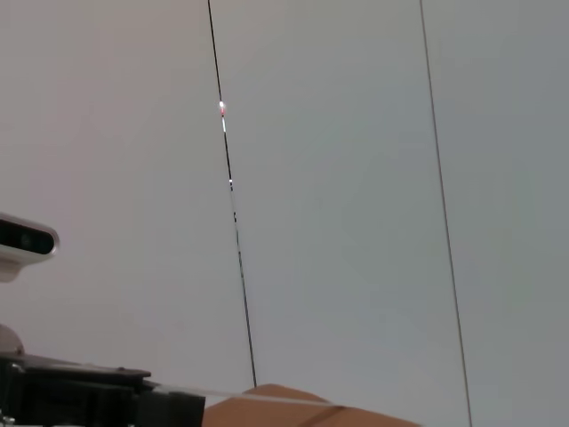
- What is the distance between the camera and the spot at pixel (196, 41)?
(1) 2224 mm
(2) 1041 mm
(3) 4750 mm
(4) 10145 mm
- 2
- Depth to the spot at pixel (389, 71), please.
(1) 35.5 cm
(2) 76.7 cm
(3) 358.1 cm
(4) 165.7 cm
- 2
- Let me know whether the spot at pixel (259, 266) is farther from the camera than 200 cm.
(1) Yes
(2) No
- 2
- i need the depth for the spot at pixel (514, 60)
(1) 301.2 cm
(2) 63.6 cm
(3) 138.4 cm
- 2
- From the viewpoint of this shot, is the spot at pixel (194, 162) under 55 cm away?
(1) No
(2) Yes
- 1
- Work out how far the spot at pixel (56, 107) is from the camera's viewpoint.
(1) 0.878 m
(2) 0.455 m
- 1
